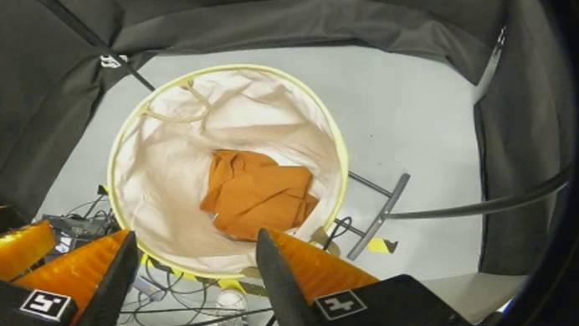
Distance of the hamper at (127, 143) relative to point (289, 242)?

45.8 centimeters

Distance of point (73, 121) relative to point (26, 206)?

66.6 centimeters

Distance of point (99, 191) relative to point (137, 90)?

57.8 centimeters

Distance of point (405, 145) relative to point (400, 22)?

44.7 centimeters

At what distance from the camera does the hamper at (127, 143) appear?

46.6 centimeters

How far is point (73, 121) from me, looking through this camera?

103.8 centimeters

